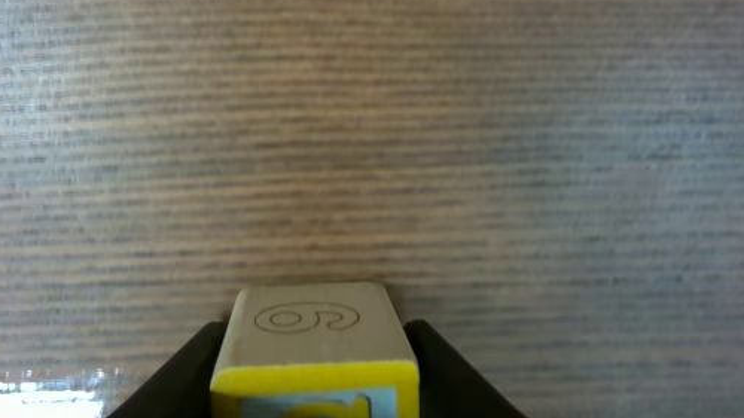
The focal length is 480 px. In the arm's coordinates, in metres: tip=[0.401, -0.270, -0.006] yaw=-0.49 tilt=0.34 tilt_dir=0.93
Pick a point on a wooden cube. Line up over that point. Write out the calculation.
Wooden cube: pixel (316, 366)
Going straight down, the gripper lands at: (315, 347)
Error right in the image ≈ -0.002 m
Error up in the image ≈ 0.009 m, after correcting for the viewing angle (in raw pixels, the point is below the landing spot)
Image right, in the arm's axes = (cos(yaw), sin(yaw)) = (cos(-0.49), sin(-0.49)) = (0.882, -0.471)
Image up, in the arm's axes = (-sin(yaw), cos(yaw)) = (0.471, 0.882)
Move = error right × image right + error up × image up = -0.002 × (0.882, -0.471) + 0.009 × (0.471, 0.882) = (0.002, 0.009) m
Goal = tip + move = (0.401, -0.270) + (0.002, 0.009) = (0.403, -0.261) m
Length of the move = √(0.002² + 0.009²) = 0.009 m
Lined up to begin with (within 0.02 m)? 0.009 < 0.02, so yes
